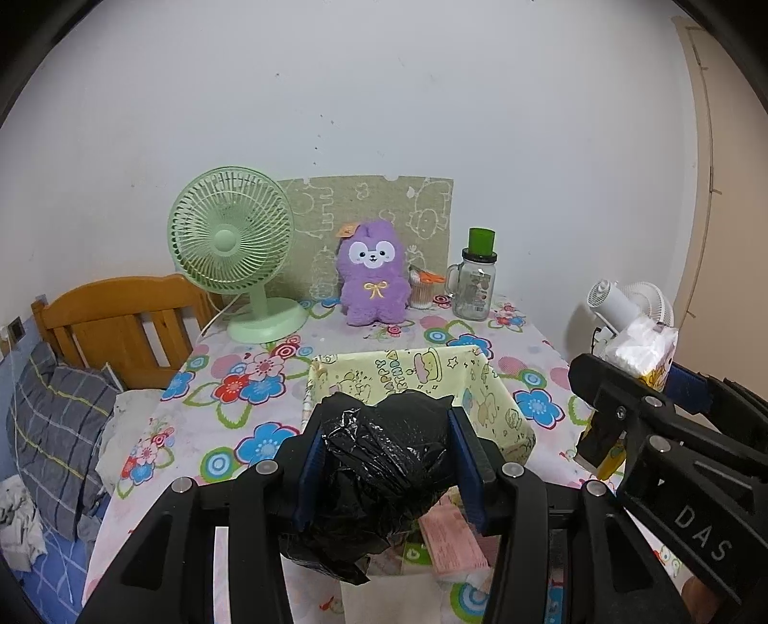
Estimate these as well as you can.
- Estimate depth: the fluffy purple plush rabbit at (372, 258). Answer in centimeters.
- Depth: 55.4 cm.
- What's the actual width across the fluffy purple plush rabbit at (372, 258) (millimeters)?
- Close to 121 mm.
